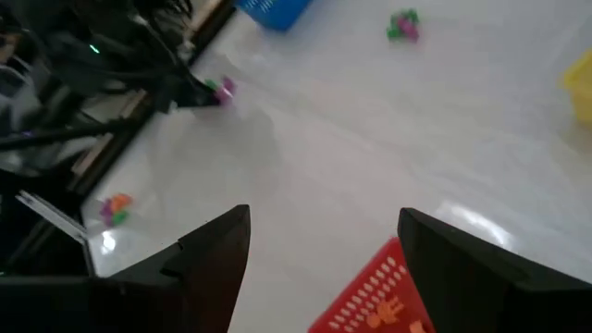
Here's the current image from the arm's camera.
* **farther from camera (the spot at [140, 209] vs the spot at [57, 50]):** The spot at [140, 209].
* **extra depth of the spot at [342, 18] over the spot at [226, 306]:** 40 centimeters.
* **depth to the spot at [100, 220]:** 63 centimeters.
